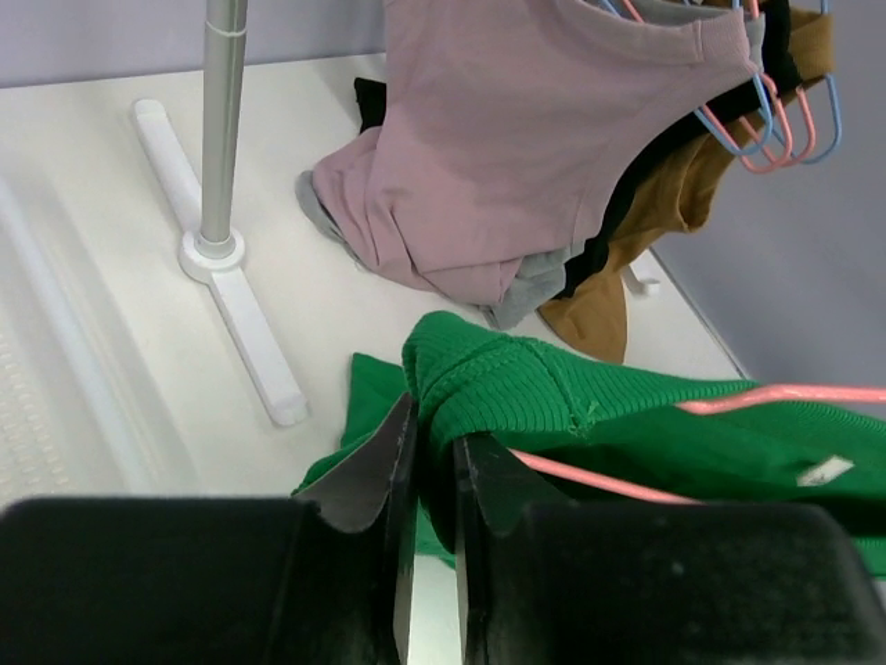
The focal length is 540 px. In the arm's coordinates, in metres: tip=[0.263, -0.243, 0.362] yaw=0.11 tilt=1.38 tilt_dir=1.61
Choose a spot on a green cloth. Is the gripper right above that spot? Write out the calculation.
Green cloth: pixel (536, 414)
Where the gripper would land: (438, 407)
Error right in the image ~ 0.011 m
Error up in the image ~ -0.012 m
Image right, in the arm's axes = (cos(yaw), sin(yaw)) = (cos(0.11), sin(0.11)) = (0.994, 0.110)
Image up, in the arm's axes = (-sin(yaw), cos(yaw)) = (-0.110, 0.994)
Move = error right * image right + error up * image up = 0.011 * (0.994, 0.110) + (-0.012) * (-0.110, 0.994) = (0.012, -0.011) m
Goal = tip + move = (0.263, -0.243) + (0.012, -0.011) = (0.275, -0.254) m
Length of the move = sqrt(0.012**2 + (-0.011)**2) = 0.016 m
Lined up (within 0.02 m)? 0.016 < 0.02, so yes
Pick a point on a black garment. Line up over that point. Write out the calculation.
Black garment: pixel (737, 103)
Where the gripper would land: (438, 407)
Error right in the image ~ 0.247 m
Error up in the image ~ 0.293 m
Image right, in the arm's axes = (cos(yaw), sin(yaw)) = (cos(0.11), sin(0.11)) = (0.994, 0.110)
Image up, in the arm's axes = (-sin(yaw), cos(yaw)) = (-0.110, 0.994)
Move = error right * image right + error up * image up = 0.247 * (0.994, 0.110) + 0.293 * (-0.110, 0.994) = (0.213, 0.318) m
Goal = tip + move = (0.263, -0.243) + (0.213, 0.318) = (0.476, 0.075) m
Length of the move = sqrt(0.213**2 + 0.318**2) = 0.383 m
Lined up already (within 0.02 m)? 0.383 >= 0.02, so no
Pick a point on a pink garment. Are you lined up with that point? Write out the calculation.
Pink garment: pixel (523, 103)
Where the gripper would land: (438, 407)
Error right in the image ~ 0.131 m
Error up in the image ~ 0.369 m
Image right, in the arm's axes = (cos(yaw), sin(yaw)) = (cos(0.11), sin(0.11)) = (0.994, 0.110)
Image up, in the arm's axes = (-sin(yaw), cos(yaw)) = (-0.110, 0.994)
Move = error right * image right + error up * image up = 0.131 * (0.994, 0.110) + 0.369 * (-0.110, 0.994) = (0.090, 0.381) m
Goal = tip + move = (0.263, -0.243) + (0.090, 0.381) = (0.353, 0.138) m
Length of the move = sqrt(0.090**2 + 0.381**2) = 0.391 m
Lined up (within 0.02 m)? 0.391 >= 0.02, so no
